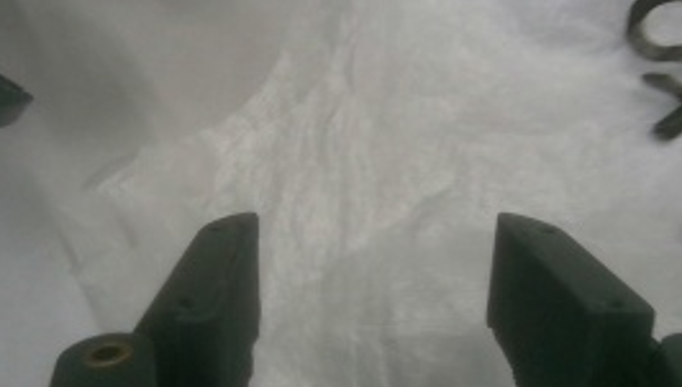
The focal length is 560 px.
How far from the surface at x=134, y=375 is the surface at x=8, y=65? Measure in m. No need to be exact.
Answer: I'd say 0.15 metres.
Pick the nearer of the bag located at x=426, y=103 and the surface at x=134, y=375.
Answer: Going with the surface at x=134, y=375.
Along the viewing direction, how far away is the surface at x=165, y=196? Measure in m. No need to be exact.
Answer: 0.15 metres or so.
Straight-line distance, the surface at x=165, y=196 to the bag located at x=426, y=103? Measure in m. No need to be exact.
Answer: Roughly 0.08 metres.
Please tell me the depth of the surface at x=355, y=42 as seen from the camera. Measure in m. No need to be exact.
Answer: I'd say 0.18 metres.
Let me know the depth of the surface at x=8, y=65. Measure in m. No need to be exact.
Answer: Somewhere near 0.18 metres.
